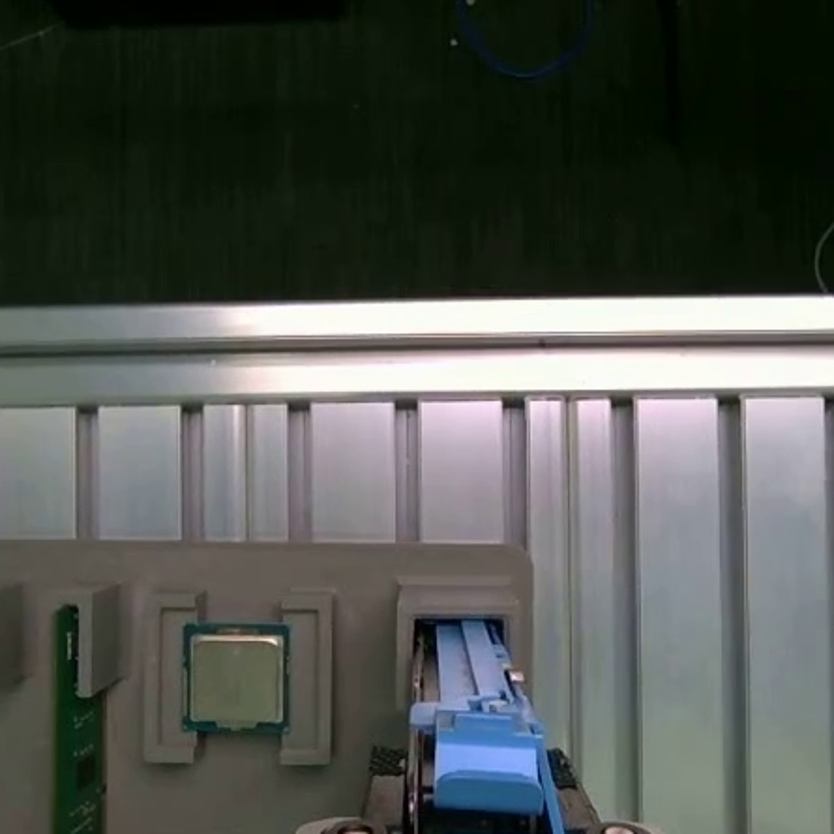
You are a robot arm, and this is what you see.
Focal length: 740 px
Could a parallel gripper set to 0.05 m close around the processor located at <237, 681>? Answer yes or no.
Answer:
Yes
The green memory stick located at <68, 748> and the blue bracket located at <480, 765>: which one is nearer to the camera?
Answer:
blue bracket
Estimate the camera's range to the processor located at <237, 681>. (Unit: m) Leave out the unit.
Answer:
0.252
